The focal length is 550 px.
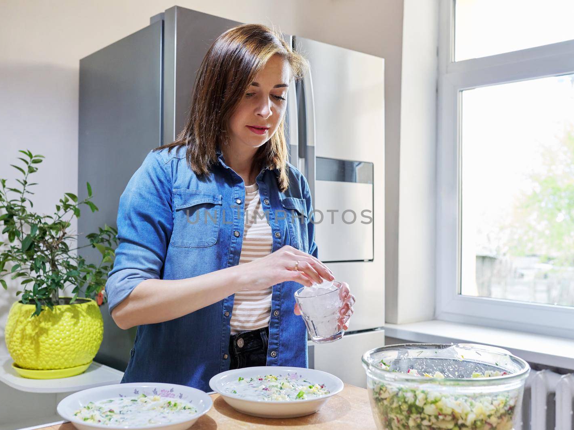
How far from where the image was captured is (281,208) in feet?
4.34

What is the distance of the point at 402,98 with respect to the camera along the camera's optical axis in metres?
2.48

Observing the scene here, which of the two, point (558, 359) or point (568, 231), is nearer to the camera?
point (558, 359)

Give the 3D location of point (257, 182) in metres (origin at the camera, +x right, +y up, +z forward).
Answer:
(-0.07, 0.08, 1.32)

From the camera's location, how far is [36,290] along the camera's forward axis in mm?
1552

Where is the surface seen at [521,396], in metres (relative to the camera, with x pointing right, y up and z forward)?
(0.32, -0.25, 0.75)

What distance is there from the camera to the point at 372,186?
2.21m

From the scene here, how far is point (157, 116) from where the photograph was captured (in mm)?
1631

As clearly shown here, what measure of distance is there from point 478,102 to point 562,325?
3.38 feet

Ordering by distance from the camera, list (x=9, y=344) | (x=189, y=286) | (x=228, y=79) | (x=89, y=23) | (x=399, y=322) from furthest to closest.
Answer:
1. (x=399, y=322)
2. (x=89, y=23)
3. (x=9, y=344)
4. (x=228, y=79)
5. (x=189, y=286)

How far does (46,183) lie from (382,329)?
1414mm

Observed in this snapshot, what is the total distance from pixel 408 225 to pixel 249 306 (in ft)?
4.70

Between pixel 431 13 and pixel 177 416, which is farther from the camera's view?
pixel 431 13

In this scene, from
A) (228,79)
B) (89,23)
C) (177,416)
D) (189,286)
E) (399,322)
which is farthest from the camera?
(399,322)

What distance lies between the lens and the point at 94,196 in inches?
76.3

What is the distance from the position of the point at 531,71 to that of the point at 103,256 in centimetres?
183

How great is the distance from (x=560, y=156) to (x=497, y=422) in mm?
1807

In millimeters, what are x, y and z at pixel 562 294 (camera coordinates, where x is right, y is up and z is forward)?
(1097, -318, 2200)

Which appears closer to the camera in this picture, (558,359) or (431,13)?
(558,359)

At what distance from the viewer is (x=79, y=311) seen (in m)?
1.63

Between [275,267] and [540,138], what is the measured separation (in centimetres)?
173

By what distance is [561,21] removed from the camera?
222cm

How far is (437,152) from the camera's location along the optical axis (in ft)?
8.70
